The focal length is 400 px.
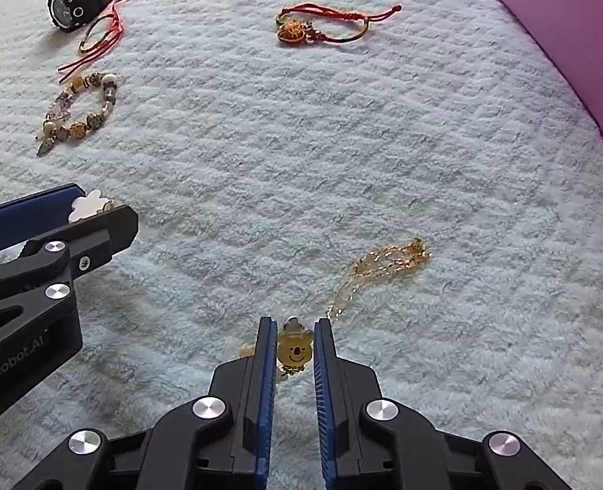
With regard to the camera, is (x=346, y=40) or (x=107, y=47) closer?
(x=346, y=40)

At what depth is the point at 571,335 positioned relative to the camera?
13.8 cm

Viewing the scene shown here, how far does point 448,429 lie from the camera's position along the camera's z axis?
12.7cm

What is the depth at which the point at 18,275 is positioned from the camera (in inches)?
3.58

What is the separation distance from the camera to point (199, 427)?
7.0cm

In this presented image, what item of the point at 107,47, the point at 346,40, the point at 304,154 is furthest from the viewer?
the point at 107,47

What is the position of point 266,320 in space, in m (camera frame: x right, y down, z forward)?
(-0.011, 0.023, 0.118)

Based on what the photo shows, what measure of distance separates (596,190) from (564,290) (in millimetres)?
72

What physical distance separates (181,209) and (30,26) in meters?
0.381

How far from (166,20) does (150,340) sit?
26.3 centimetres

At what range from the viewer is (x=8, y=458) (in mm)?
124

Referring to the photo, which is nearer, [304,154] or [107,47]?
[304,154]

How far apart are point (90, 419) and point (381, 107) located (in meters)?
0.209

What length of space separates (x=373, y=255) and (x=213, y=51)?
0.182m

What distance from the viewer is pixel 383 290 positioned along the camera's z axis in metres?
0.158

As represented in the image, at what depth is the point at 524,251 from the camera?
0.160 m

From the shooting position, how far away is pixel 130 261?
17.1cm

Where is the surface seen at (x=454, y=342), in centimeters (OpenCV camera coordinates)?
(6.0, 3.8, 14.4)

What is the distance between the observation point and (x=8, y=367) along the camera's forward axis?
2.67 inches

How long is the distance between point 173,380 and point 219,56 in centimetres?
20.3

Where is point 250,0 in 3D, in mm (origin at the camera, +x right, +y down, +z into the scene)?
(-42, -204, 284)

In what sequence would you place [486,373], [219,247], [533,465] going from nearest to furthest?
[533,465] → [486,373] → [219,247]
